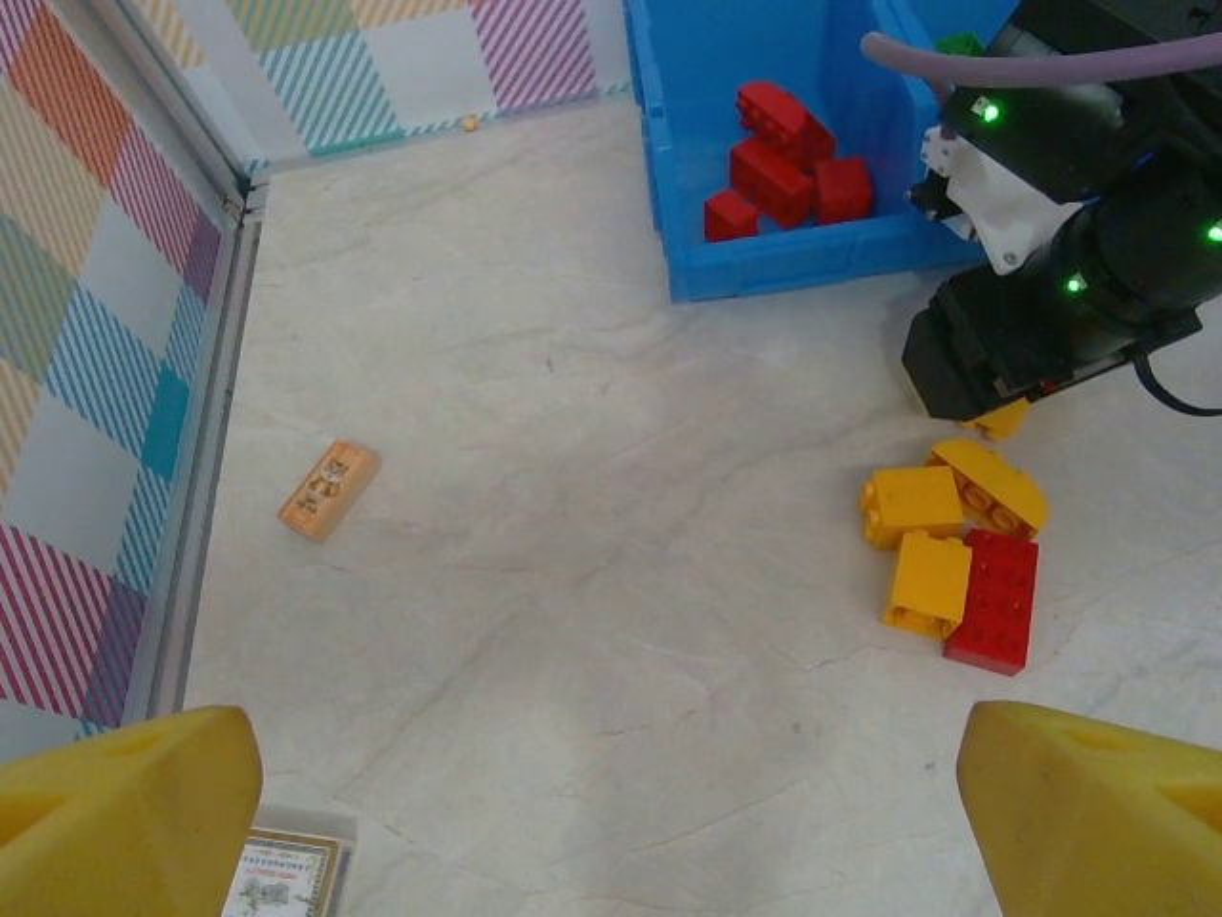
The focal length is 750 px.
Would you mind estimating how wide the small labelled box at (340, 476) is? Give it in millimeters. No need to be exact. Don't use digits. Thirty-three millimetres
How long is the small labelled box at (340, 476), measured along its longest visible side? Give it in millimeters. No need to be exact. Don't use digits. Sixty-two millimetres
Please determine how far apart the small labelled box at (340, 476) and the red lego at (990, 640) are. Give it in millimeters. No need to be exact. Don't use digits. Three hundred sixty millimetres
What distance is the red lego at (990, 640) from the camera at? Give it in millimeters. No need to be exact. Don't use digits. Three hundred forty-four millimetres
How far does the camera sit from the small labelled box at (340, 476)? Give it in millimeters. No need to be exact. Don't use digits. Four hundred fifty millimetres
